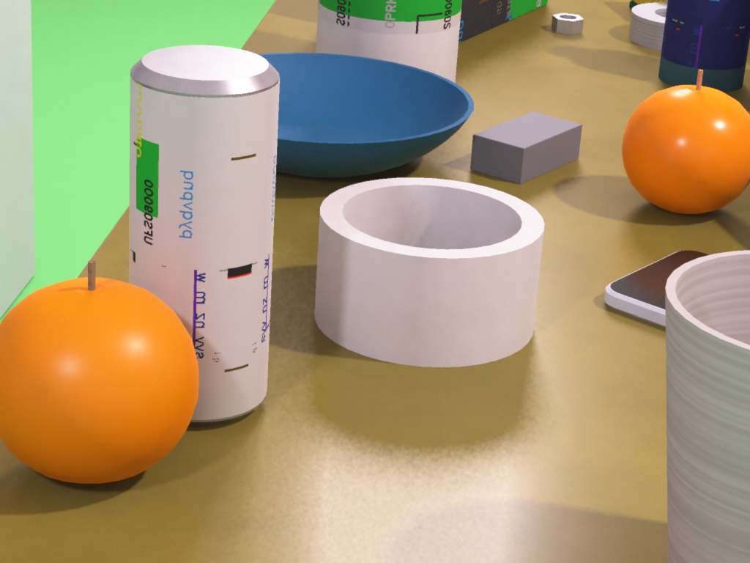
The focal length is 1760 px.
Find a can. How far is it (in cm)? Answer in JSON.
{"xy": [207, 210], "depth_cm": 61.8}
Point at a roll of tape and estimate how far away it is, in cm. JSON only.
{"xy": [428, 285], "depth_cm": 70.1}
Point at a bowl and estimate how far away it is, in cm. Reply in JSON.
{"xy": [360, 113], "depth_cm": 99.6}
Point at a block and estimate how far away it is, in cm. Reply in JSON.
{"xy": [525, 147], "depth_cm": 92.2}
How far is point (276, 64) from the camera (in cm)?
100.7
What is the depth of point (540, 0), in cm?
128.8
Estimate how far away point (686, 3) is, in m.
1.10
